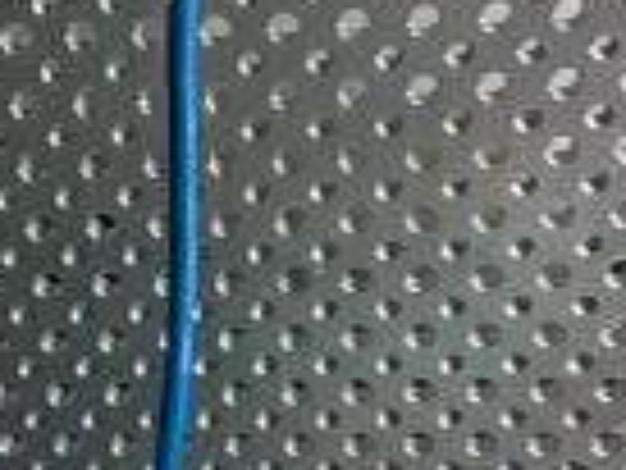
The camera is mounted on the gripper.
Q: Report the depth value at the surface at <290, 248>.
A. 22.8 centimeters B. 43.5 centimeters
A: B. 43.5 centimeters
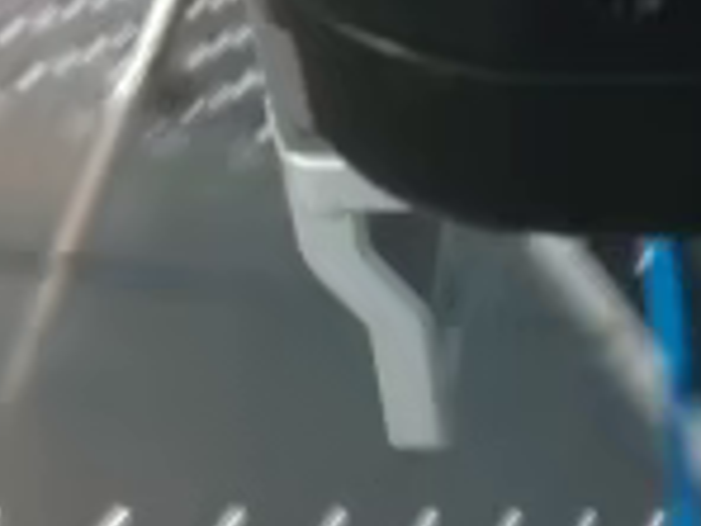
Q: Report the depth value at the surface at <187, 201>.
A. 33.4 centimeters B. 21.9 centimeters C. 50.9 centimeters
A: A. 33.4 centimeters
